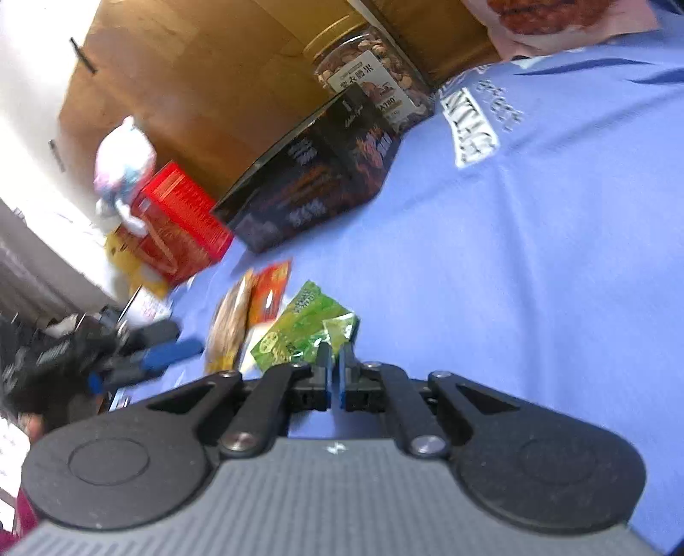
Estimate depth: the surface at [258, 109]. 45 cm
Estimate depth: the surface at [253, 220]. 34 cm
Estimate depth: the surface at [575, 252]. 10 cm
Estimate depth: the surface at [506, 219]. 14 cm
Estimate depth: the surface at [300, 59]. 38 cm
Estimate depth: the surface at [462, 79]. 30 cm
